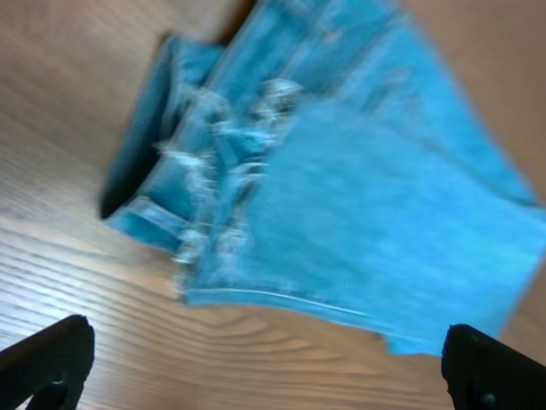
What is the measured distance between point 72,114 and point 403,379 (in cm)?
46.2

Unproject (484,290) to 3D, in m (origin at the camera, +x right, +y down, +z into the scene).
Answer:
(0.248, 0.101, 0.433)

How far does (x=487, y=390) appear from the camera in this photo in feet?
0.256

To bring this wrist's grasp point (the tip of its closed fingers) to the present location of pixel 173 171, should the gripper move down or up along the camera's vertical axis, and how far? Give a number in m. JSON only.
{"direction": "up", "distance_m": 0.055}

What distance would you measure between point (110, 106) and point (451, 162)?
29.6 centimetres

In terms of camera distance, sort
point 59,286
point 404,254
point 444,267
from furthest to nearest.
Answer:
1. point 444,267
2. point 404,254
3. point 59,286

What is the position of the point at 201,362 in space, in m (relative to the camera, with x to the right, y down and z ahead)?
(-0.064, 0.141, 0.329)

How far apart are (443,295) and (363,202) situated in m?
0.174

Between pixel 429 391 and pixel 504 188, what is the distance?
0.942 ft

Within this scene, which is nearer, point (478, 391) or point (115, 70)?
point (478, 391)

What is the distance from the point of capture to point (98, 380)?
0.965 feet

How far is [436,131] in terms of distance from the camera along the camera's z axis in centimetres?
33.1

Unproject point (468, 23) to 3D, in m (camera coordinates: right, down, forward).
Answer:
(0.173, -0.161, 0.326)

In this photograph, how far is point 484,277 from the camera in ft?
1.400

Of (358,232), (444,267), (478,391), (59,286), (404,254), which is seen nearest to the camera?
(478,391)

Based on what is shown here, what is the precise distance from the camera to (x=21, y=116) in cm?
21.8

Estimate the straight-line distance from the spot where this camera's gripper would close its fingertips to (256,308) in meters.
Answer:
0.246

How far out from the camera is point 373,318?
0.363 meters

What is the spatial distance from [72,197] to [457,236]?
0.358 meters

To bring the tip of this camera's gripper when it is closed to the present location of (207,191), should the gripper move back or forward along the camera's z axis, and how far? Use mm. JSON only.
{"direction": "forward", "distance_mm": 147}

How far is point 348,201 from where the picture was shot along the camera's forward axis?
30.5 cm

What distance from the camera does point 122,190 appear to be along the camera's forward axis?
0.836ft

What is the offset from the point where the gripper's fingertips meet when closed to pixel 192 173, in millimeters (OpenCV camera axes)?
(-49, -54, 139)

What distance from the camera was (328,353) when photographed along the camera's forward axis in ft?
1.283

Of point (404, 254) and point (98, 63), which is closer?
point (98, 63)

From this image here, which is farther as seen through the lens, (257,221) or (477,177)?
(477,177)

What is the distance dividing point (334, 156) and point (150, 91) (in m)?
0.140
